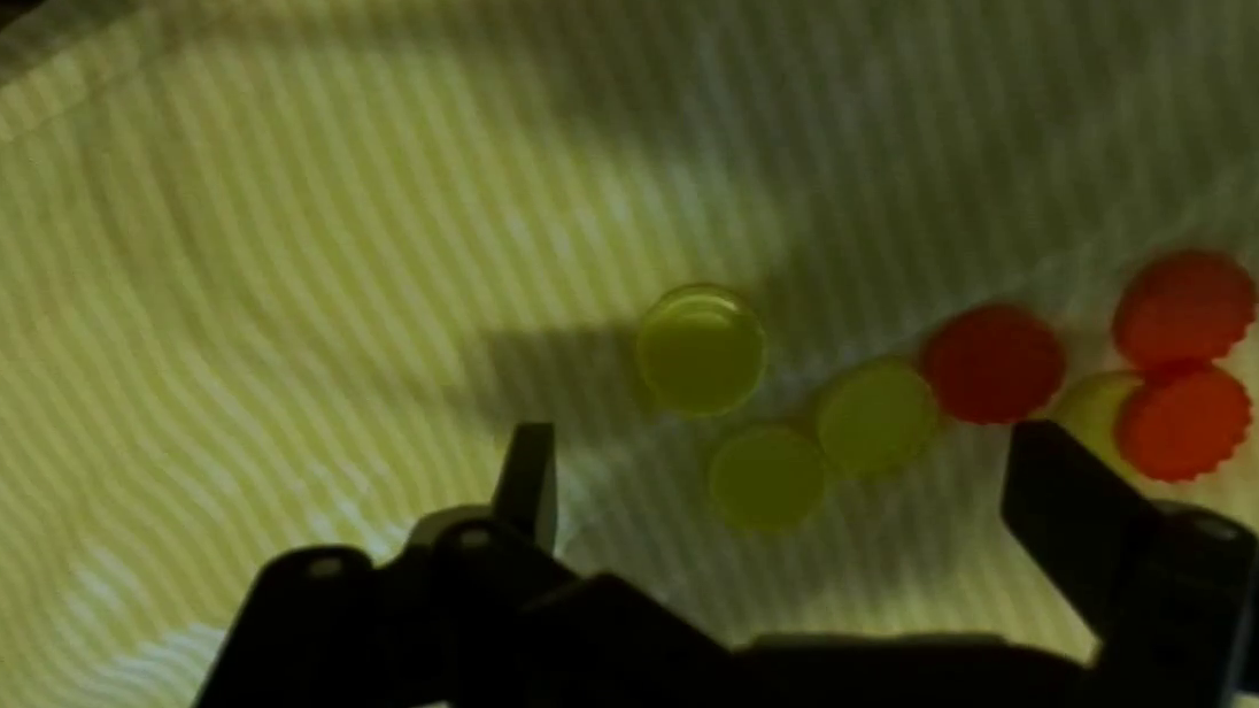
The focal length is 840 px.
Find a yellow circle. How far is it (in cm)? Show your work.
Location: (702, 348)
Edge pixels: (660, 300), (743, 403)
Size in pixels = sqrt((743 - 660)**2 + (403 - 300)**2) = 132 px
Physical size ~ 3.3 cm
Depth = focal length * physical size / size in pixels = 840 * 3.3 / 132 = 21.0 cm
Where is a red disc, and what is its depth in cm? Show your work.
Location: (994, 363)
Edge pixels: (937, 398), (1052, 330)
Size in pixels = sqrt((1052 - 937)**2 + (398 - 330)**2) = 134 px
Physical size ~ 3.1 cm
Depth = focal length * physical size / size in pixels = 840 * 3.1 / 134 = 19.4 cm
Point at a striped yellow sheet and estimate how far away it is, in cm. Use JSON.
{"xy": [348, 225], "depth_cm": 20.3}
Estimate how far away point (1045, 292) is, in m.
0.201
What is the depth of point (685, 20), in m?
0.186
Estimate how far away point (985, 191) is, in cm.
19.4
